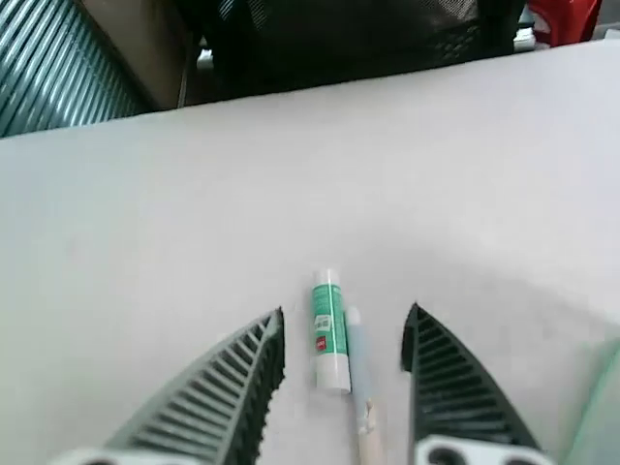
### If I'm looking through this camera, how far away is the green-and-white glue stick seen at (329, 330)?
27.1 centimetres.

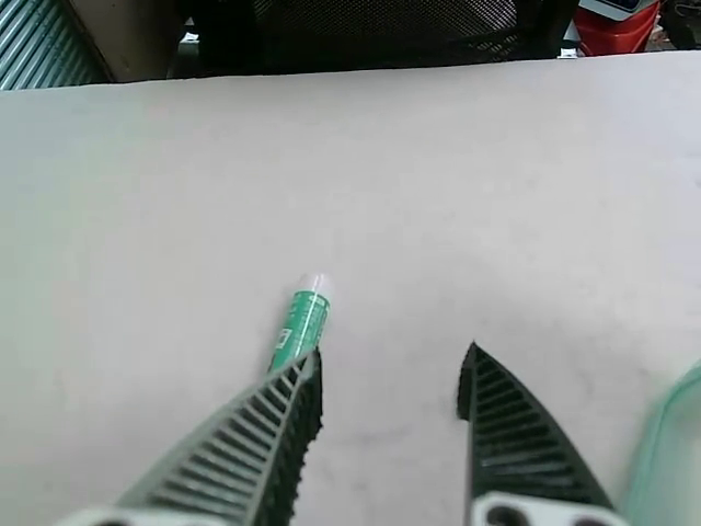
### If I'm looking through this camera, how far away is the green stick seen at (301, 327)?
23.7 centimetres.

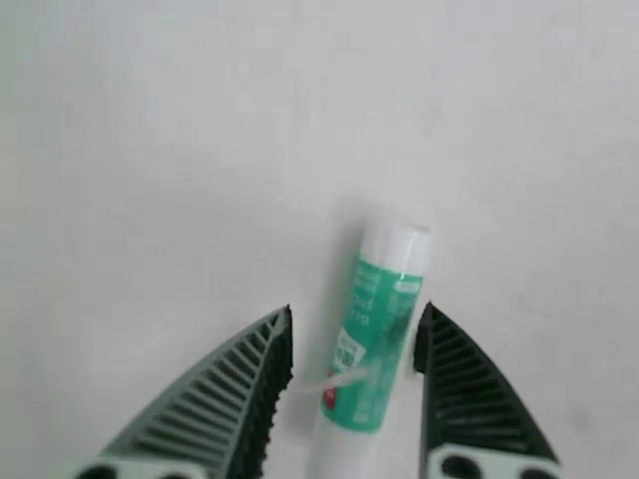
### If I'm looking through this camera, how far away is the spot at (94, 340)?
15.5 centimetres.

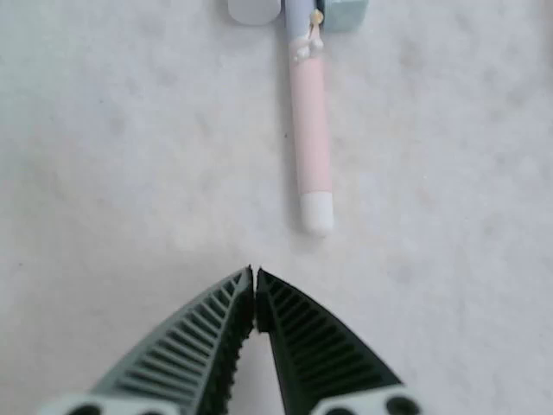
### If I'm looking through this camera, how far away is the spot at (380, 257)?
13.7 centimetres.

